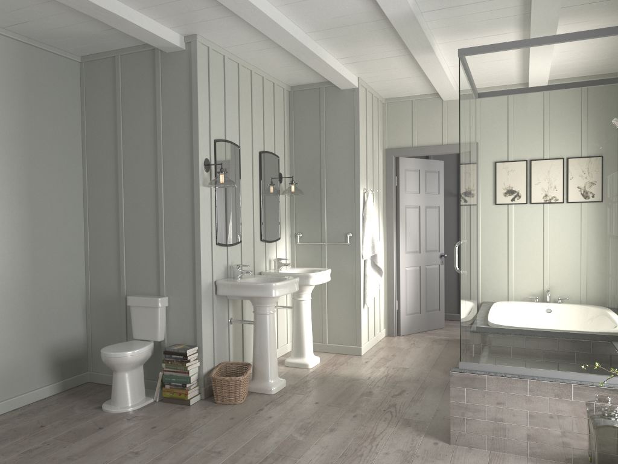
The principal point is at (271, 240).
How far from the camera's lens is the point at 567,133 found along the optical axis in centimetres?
293

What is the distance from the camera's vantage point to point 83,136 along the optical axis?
4.54 m

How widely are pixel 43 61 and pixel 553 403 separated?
14.0 ft

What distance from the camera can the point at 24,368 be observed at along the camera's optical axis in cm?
403

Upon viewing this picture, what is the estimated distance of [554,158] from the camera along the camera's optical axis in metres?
2.96

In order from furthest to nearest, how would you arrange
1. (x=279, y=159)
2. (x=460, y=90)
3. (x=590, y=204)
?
(x=279, y=159) → (x=460, y=90) → (x=590, y=204)

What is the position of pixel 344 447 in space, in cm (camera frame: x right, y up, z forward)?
(44, -124, 319)

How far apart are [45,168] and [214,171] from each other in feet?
4.36

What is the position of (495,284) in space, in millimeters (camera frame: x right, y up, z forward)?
(1309, -256, 3116)

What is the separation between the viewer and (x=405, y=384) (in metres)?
4.42

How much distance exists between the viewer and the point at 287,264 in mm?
5117

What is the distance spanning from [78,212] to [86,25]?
1.52 m

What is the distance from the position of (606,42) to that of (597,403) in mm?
1934

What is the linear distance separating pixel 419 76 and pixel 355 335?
2666 mm

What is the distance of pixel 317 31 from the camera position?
400cm

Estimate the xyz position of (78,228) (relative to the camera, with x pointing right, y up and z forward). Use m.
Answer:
(-1.64, 0.10, 4.52)

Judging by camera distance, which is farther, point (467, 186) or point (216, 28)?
point (216, 28)

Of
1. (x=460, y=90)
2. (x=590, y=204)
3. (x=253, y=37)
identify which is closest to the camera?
(x=590, y=204)

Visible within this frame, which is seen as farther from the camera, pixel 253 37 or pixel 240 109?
pixel 240 109

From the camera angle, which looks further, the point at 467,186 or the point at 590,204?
the point at 467,186

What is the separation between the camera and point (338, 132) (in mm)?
5414

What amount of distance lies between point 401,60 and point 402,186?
184 centimetres

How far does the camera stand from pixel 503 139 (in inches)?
121
